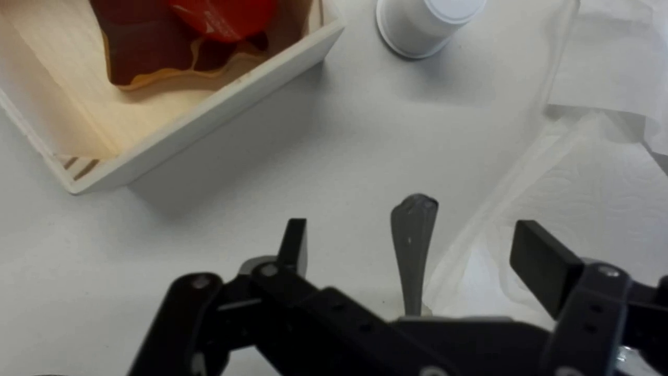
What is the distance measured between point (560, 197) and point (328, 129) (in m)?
0.155

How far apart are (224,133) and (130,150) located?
0.228 feet

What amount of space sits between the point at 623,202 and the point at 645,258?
0.174 feet

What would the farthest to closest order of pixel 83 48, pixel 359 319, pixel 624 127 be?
1. pixel 624 127
2. pixel 83 48
3. pixel 359 319

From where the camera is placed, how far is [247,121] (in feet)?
0.712

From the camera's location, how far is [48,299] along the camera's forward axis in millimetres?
205

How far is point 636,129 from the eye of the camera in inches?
9.36

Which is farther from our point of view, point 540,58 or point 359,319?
point 540,58

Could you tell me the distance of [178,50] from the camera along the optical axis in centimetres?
19.3

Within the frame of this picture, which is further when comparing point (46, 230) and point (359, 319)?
point (46, 230)

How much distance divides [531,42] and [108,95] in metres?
0.254

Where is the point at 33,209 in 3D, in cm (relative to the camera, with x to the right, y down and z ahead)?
(-15.8, 1.0, 20.0)

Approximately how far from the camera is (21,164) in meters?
0.197

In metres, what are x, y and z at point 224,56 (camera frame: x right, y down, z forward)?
(-0.058, -0.069, 0.199)

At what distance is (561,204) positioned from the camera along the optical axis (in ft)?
0.816

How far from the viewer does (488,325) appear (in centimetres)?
9.4

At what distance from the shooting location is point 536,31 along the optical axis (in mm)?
249

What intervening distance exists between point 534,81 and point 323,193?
0.157 metres

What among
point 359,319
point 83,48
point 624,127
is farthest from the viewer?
point 624,127

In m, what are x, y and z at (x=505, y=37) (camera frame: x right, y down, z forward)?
(0.108, -0.097, 0.245)

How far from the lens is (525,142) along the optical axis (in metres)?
0.254

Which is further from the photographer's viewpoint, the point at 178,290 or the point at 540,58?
the point at 540,58

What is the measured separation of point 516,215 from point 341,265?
0.390 feet
